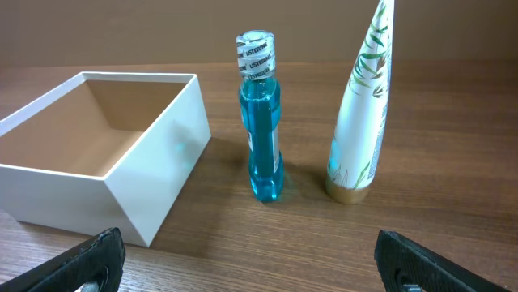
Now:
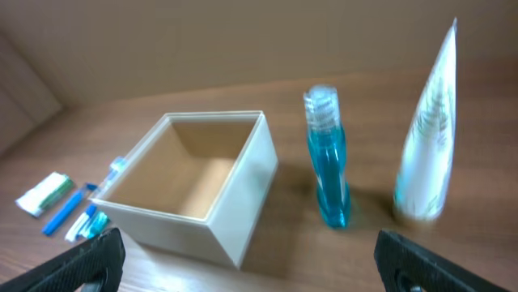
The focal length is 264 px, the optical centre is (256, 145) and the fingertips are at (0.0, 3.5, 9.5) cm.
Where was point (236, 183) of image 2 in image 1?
[153, 142]
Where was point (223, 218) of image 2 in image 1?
[130, 180]
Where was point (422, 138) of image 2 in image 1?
[358, 87]
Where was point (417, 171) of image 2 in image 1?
[351, 130]
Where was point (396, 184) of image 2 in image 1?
[331, 151]
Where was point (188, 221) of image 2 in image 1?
[80, 177]
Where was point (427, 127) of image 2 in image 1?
[364, 73]
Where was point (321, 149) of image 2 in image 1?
[253, 101]
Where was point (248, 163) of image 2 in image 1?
[172, 124]
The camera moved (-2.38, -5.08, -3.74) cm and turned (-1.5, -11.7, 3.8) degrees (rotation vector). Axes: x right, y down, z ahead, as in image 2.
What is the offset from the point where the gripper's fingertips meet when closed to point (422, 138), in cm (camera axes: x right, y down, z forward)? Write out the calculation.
Same point in image 1: (358, 87)
Lens distortion: small
With the camera's turn undone = (358, 87) rotated by (1.5, 11.7, -3.8) degrees = (422, 64)
Parallax in y = 64 - 138 = -74 px
Pixels from centre = 64 - 145 = -81 px
Depth = (focal length · move down - pixels from centre · move ahead) / parallax = (264 · (-5.08) - (-81) · (-3.74)) / (-74) = (-1341.12 - 302.94) / (-74) = -1644.06 / (-74) = 22.2 cm
Right of the camera = (x - centre x) · depth / focal length = (422 - 256) · 22.2 / 264 = 14.0 cm
Down from the camera = (y - centre y) · depth / focal length = (138 - 145) · 22.2 / 264 = -0.6 cm
Offset = (right, down, depth) - fingertips = (14.0, -0.6, 22.2) - (0.0, 3.5, 9.5) = (14.0, -4.1, 12.7) cm
Between the fingers? no
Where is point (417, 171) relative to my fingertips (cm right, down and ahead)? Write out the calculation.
Same point in image 1: (351, 130)
Lens distortion: small
With the camera's turn undone = (351, 130) rotated by (1.5, 11.7, -3.8) degrees = (416, 112)
Parallax in y = 112 - 171 = -59 px
Pixels from centre = 112 - 145 = -33 px
Depth = (focal length · move down - pixels from centre · move ahead) / parallax = (264 · (-5.08) - (-33) · (-3.74)) / (-59) = (-1341.12 - 123.42) / (-59) = -1464.54 / (-59) = 24.8 cm
Right of the camera ≈ 15.3 cm
Down from the camera ≈ 2.5 cm
Offset = (right, down, depth) - fingertips = (15.3, 2.5, 24.8) - (0.0, 3.5, 9.5) = (15.3, -1.0, 15.3) cm
Between the fingers? no
